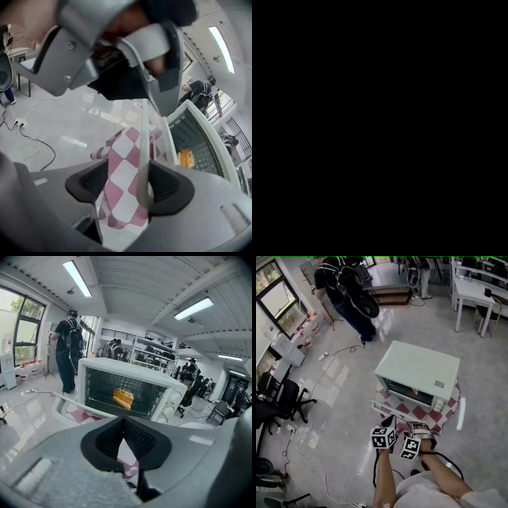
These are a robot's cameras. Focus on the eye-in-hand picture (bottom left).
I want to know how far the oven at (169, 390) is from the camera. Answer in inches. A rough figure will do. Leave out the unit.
10

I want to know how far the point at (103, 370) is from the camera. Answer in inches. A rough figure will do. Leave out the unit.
10

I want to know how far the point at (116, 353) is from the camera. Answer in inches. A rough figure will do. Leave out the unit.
100

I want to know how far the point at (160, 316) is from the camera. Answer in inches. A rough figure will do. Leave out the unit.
77

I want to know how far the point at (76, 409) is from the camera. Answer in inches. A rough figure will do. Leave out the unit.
13

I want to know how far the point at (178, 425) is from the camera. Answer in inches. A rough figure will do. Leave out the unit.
54

